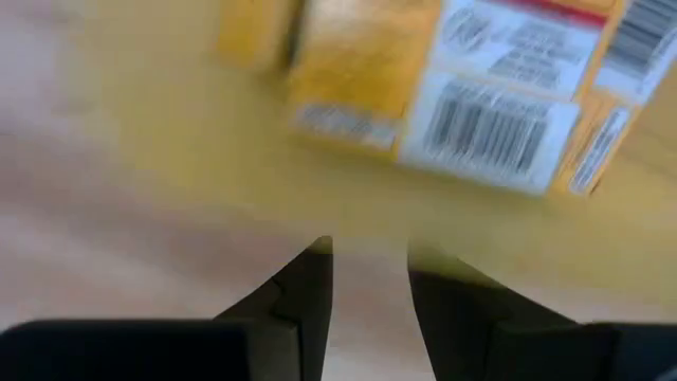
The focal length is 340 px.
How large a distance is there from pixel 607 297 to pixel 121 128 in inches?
7.65

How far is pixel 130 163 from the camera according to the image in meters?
0.122

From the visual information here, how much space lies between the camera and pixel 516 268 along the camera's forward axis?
132mm

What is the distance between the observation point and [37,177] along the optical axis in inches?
4.88

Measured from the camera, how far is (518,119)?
8.4 cm

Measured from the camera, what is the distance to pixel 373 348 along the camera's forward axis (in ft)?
0.473

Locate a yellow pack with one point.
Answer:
[465, 95]

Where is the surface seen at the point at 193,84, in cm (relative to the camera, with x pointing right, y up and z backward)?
(-4.9, 3.6, -11.4)

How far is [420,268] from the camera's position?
0.090m

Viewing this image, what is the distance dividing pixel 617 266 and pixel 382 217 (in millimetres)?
93

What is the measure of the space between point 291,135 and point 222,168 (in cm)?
2.8

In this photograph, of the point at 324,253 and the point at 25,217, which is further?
the point at 25,217

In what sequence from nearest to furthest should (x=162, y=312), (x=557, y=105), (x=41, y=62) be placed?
(x=557, y=105)
(x=41, y=62)
(x=162, y=312)

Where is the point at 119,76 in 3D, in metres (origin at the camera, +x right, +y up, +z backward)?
(-0.073, 0.038, -0.113)

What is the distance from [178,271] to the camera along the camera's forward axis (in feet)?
0.442

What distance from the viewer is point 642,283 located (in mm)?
133
